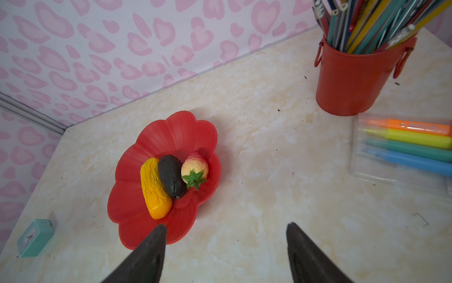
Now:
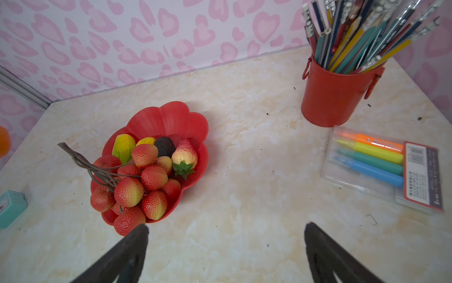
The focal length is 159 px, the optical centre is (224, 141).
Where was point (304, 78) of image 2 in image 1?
[316, 65]
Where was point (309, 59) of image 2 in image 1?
[321, 43]
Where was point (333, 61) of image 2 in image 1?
[351, 40]
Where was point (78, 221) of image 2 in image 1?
[100, 244]
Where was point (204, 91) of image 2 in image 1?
[208, 95]
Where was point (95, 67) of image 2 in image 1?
[100, 88]
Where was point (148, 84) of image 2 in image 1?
[152, 96]
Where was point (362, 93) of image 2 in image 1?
[390, 72]
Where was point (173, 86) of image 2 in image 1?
[177, 95]
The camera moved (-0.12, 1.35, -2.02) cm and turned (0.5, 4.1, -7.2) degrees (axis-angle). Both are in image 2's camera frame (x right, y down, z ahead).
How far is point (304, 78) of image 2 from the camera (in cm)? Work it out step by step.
Match in image 1: (316, 65)
Lens distortion: small, but non-square pixels can throw off triangulation
Depth by eye ≈ 29.1 cm
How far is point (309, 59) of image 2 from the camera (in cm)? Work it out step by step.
Match in image 1: (321, 43)
Lens distortion: small, but non-square pixels can throw off triangulation
Depth by eye ≈ 27.2 cm
